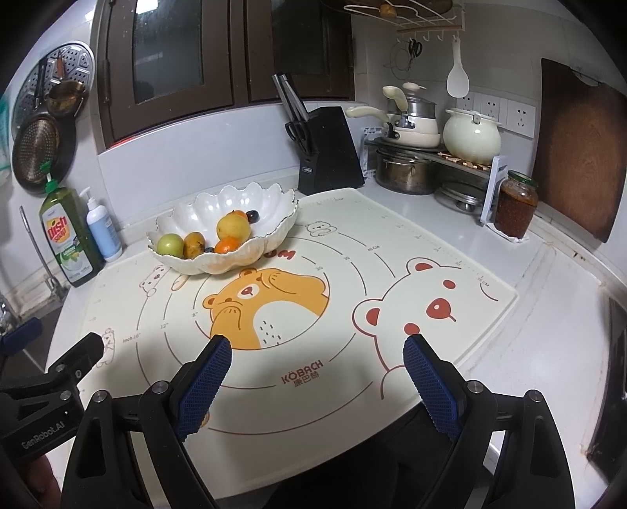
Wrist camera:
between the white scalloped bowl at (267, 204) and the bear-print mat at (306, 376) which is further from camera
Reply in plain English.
From the camera's viewpoint, the farther of the white scalloped bowl at (267, 204) and the bear-print mat at (306, 376) is the white scalloped bowl.
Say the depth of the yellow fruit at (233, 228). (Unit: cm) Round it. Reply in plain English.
The yellow fruit at (233, 228) is at a depth of 38 cm.
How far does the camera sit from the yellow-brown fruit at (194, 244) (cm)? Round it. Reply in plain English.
From the viewpoint of this photo, the yellow-brown fruit at (194, 244) is 36 cm away.
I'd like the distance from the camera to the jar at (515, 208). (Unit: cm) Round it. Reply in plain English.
In this image, the depth of the jar at (515, 208) is roughly 38 cm.
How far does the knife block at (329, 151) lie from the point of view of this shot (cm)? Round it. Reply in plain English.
The scene depth at the knife block at (329, 151) is 53 cm.
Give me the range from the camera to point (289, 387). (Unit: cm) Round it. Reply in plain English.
The distance between the lens and point (289, 387) is 22 cm.
